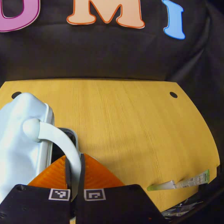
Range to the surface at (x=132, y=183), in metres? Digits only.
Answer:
0.313
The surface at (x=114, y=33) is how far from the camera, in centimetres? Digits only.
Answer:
41.8
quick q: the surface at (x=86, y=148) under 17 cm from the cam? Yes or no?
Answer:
no
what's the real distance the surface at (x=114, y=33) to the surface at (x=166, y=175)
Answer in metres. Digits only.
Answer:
0.633
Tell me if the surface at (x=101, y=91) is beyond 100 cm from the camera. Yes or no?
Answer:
no
